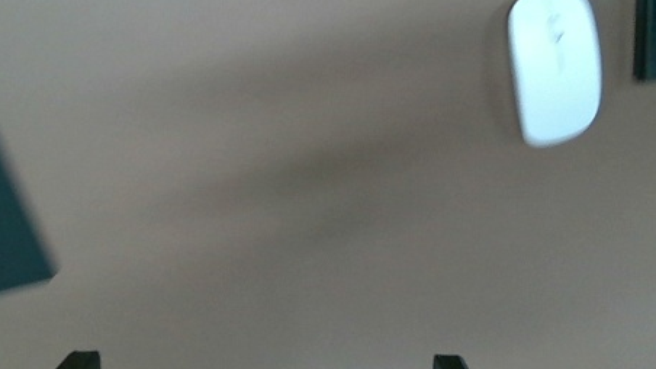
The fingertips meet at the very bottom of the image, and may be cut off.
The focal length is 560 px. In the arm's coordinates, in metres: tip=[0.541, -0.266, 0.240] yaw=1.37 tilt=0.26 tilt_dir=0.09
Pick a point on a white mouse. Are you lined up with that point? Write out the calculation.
White mouse: pixel (552, 23)
Going straight down, the gripper lands at: (260, 123)
Error right in the picture ≈ 0.202 m
Error up in the picture ≈ 0.068 m
Picture right, in the arm's axes = (cos(yaw), sin(yaw)) = (cos(1.37), sin(1.37)) = (0.199, 0.980)
Picture up, in the arm's axes = (-sin(yaw), cos(yaw)) = (-0.980, 0.199)
Move = error right × picture right + error up × picture up = 0.202 × (0.199, 0.980) + 0.068 × (-0.980, 0.199) = (-0.026, 0.211) m
Target = tip + move = (0.541, -0.266) + (-0.026, 0.211) = (0.515, -0.055) m
Length of the move = √((-0.026)² + 0.211²) = 0.213 m
Lined up (within 0.02 m)? 0.213 ≥ 0.02, so no
